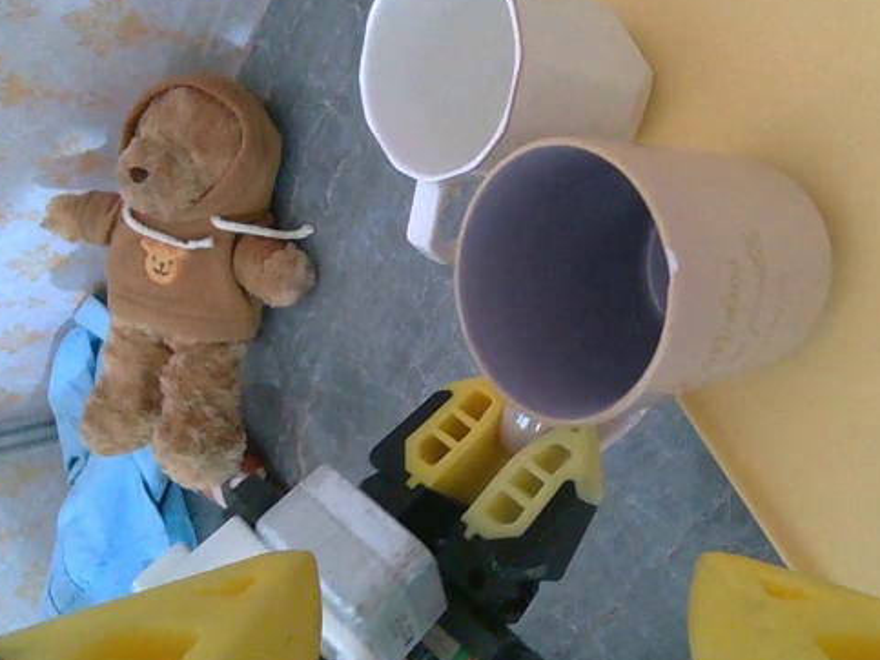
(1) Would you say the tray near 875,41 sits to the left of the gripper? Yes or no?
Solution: no
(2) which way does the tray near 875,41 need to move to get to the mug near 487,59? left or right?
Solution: left
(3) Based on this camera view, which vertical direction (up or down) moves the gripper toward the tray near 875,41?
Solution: up
